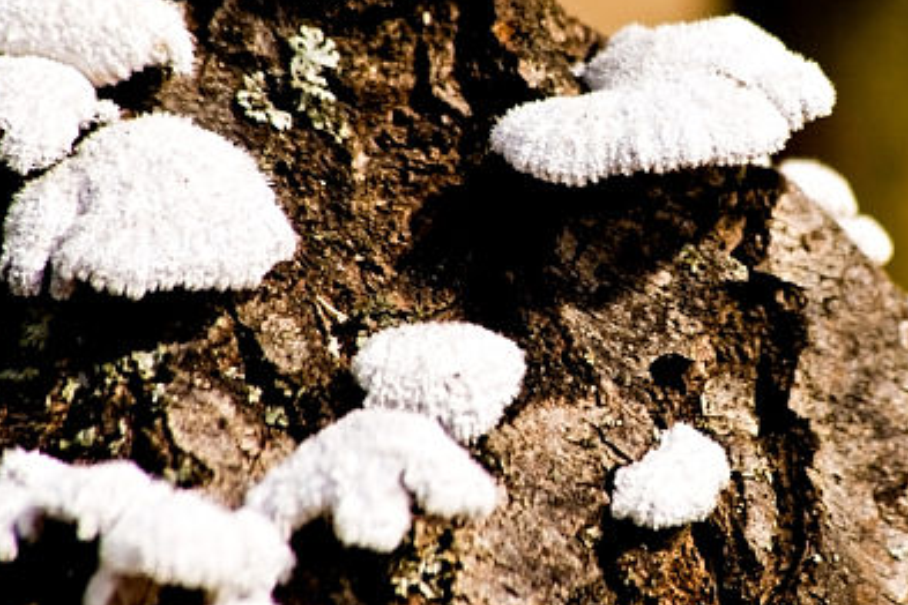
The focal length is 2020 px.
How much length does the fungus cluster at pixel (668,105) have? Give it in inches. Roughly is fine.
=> 1 inch
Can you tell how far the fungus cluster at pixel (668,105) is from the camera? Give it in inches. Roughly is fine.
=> 6 inches
